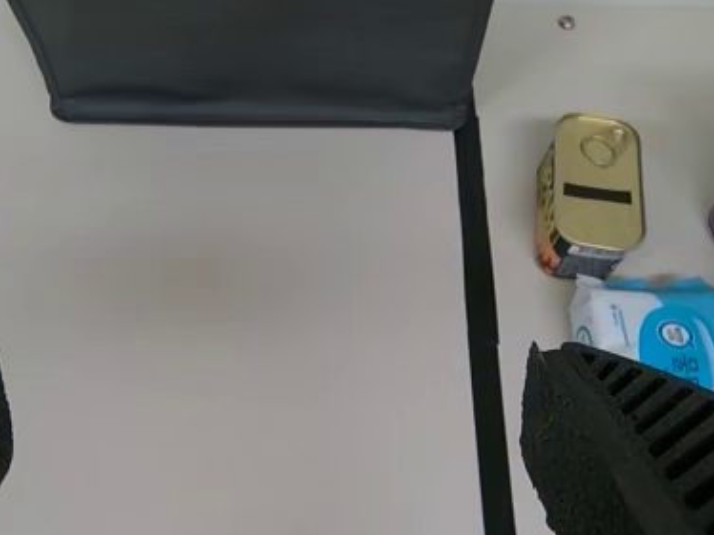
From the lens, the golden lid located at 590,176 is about 489 mm away.
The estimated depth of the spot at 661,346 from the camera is 425 mm.
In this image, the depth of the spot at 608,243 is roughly 465 mm.
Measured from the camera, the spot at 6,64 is 563 mm away.
